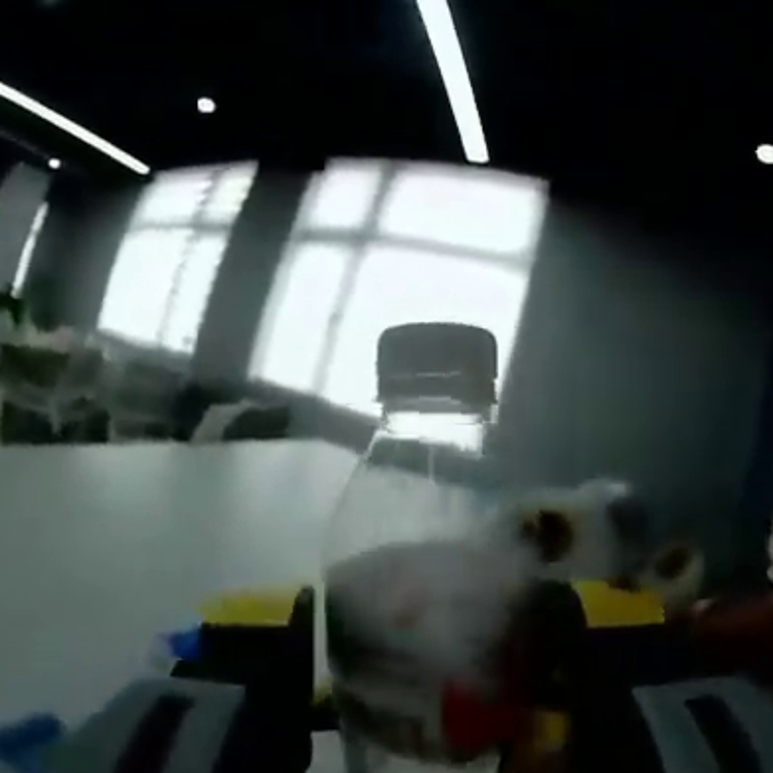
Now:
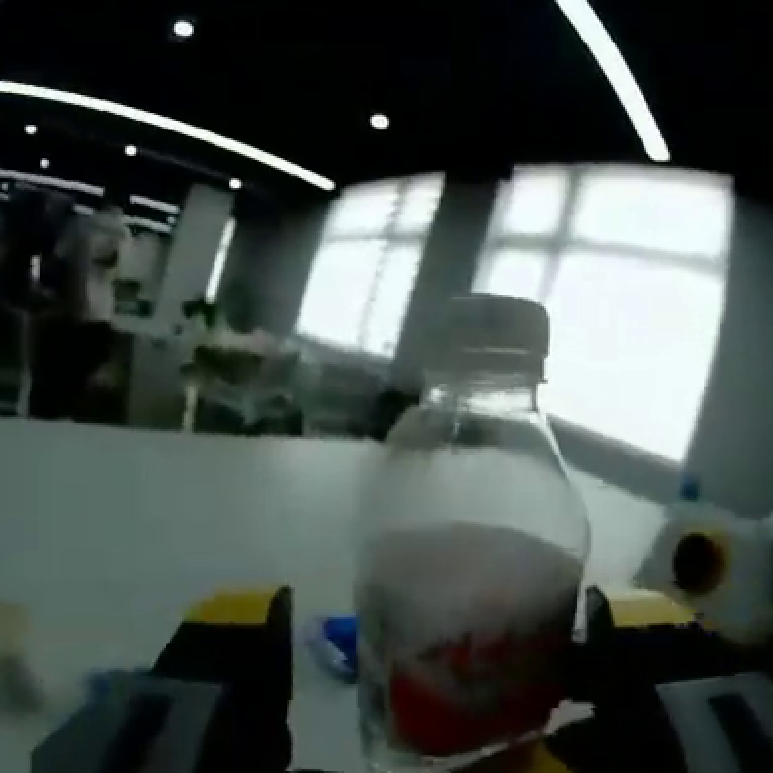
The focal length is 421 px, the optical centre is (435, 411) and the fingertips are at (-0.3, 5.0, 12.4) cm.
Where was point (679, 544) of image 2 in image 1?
[526, 521]
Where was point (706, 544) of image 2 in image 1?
[558, 520]
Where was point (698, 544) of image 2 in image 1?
[551, 521]
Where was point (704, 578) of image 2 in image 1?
[554, 549]
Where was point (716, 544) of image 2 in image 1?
[566, 520]
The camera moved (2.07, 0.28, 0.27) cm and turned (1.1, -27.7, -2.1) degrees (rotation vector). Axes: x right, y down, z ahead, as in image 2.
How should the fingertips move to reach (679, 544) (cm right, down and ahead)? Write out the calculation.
In image 1: (526, 521)
Lens distortion: too large to triangulate
Estimated depth ≈ 14.4 cm
Right of the camera ≈ 9.9 cm
Down from the camera ≈ 5.4 cm
From the fingertips = (right, down, depth) − fingertips = (9.9, 5.4, 14.4) − (-0.3, 5.0, 12.4) = (10.2, 0.4, 2.0) cm
If I closed now, would that point be between the fingertips? no
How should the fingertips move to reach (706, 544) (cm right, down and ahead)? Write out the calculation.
In image 1: (558, 520)
Lens distortion: too large to triangulate
Estimated depth ≈ 13.4 cm
Right of the camera ≈ 10.6 cm
Down from the camera ≈ 5.2 cm
From the fingertips = (right, down, depth) − fingertips = (10.6, 5.2, 13.4) − (-0.3, 5.0, 12.4) = (10.9, 0.2, 1.0) cm
If I closed now, would that point be between the fingertips? no
